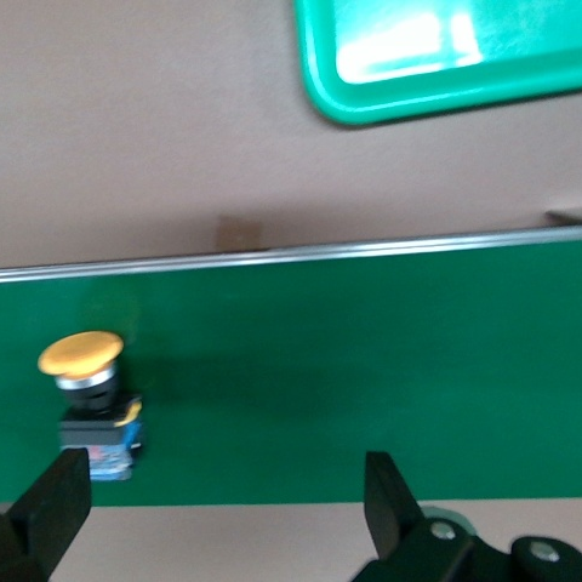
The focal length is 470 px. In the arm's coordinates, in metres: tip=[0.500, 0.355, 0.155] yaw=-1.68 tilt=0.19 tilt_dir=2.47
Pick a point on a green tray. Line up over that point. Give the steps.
Green tray: at (393, 60)
Going straight down, the gripper lands at: (257, 360)
Gap right in the picture ≈ 0.073 m
Gap up in the picture ≈ 0.156 m
Picture right, in the arm's axes = (cos(yaw), sin(yaw)) = (cos(-1.68), sin(-1.68)) = (-0.109, -0.994)
Picture up, in the arm's axes = (-sin(yaw), cos(yaw)) = (0.994, -0.109)
Move = gap right × picture right + gap up × picture up = 0.073 × (-0.109, -0.994) + 0.156 × (0.994, -0.109) = (0.147, -0.090) m
Goal = tip + move = (0.500, 0.355) + (0.147, -0.090) = (0.647, 0.265) m
Length of the move = √(0.147² + (-0.090)²) = 0.172 m
Lined up already (within 0.02 m)? 0.172 ≥ 0.02, so no
